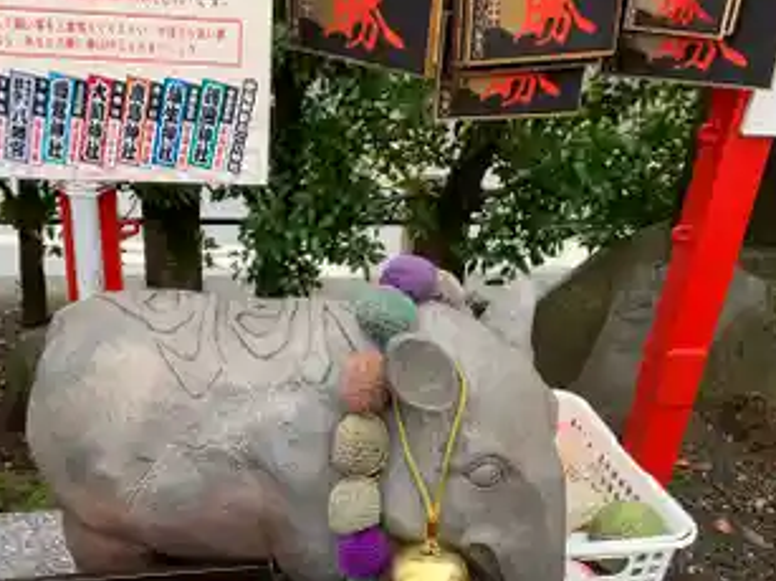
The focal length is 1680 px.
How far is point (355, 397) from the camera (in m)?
1.379
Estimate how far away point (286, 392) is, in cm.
141.1
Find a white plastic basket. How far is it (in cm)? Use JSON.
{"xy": [638, 554], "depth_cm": 158.1}
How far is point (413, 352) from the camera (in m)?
1.353
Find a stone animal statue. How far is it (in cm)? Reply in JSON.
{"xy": [266, 450], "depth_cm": 141.3}
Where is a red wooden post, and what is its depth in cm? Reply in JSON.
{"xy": [701, 261], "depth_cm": 211.0}
